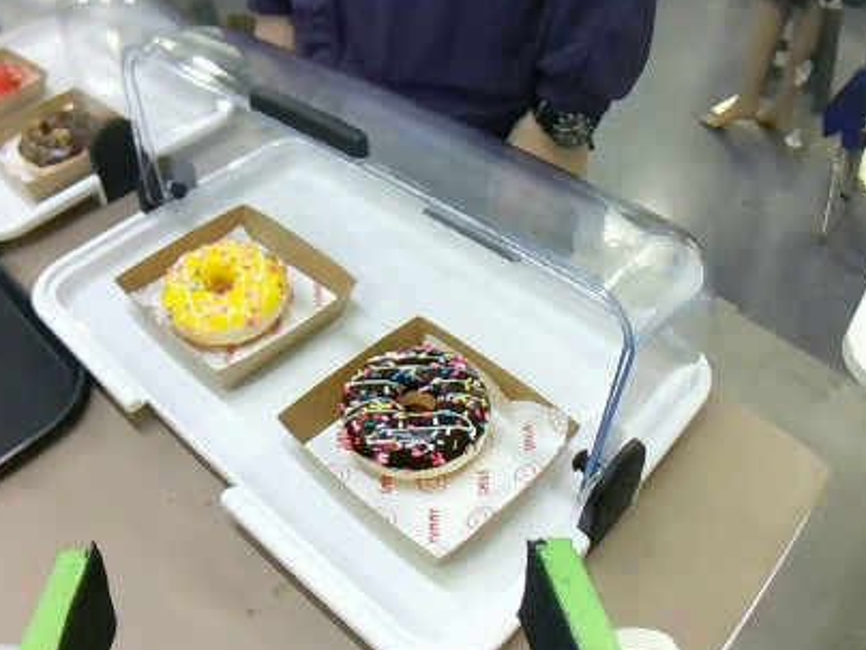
1. If you stood beside the camera facing the same way as the lens, which side is the yellow donut @ 224,294 on, left or right?
left
2. If the camera photo were rotated 180 degrees, which side of the sprinkled chocolate donut @ 414,408 would the yellow donut @ 224,294 appear on: right or left?
right
